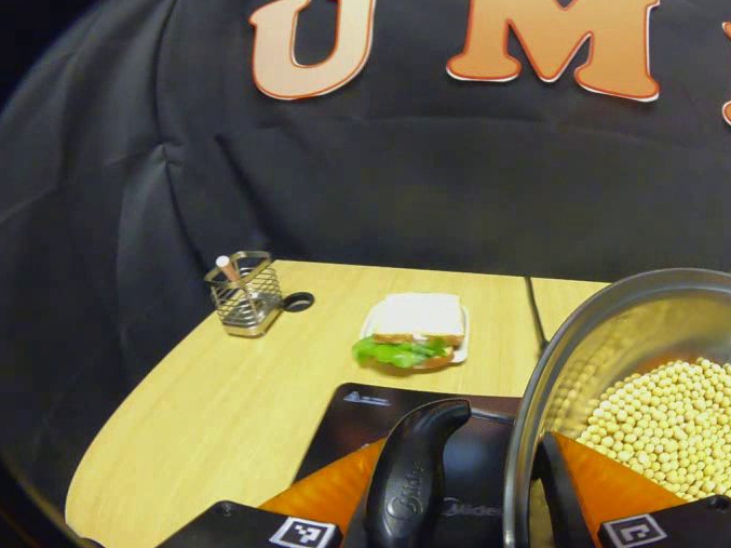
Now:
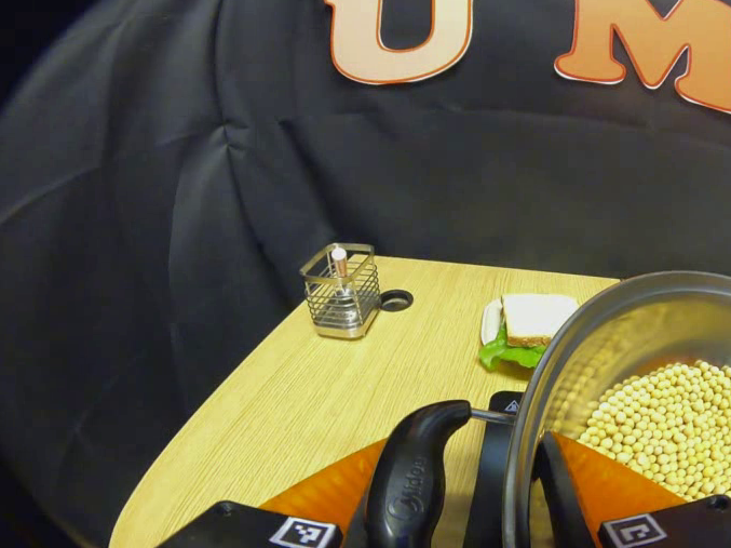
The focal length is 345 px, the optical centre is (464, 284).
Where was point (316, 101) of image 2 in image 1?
[243, 116]
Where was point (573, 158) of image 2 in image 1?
[472, 158]
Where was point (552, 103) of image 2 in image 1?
[450, 105]
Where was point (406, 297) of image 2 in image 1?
[309, 299]
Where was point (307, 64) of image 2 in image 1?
[235, 81]
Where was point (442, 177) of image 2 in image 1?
[350, 184]
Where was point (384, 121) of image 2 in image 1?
[298, 133]
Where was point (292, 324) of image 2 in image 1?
[207, 325]
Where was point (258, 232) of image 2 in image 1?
[195, 242]
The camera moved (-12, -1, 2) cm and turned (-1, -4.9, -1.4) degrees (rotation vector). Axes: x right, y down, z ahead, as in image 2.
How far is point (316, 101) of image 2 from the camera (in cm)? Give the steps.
Same point in image 1: (243, 116)
Lens distortion: too large to triangulate
Estimated depth ≈ 53.4 cm
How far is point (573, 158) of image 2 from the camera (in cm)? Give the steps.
Same point in image 1: (472, 158)
Lens distortion: too large to triangulate
Estimated depth ≈ 54.0 cm
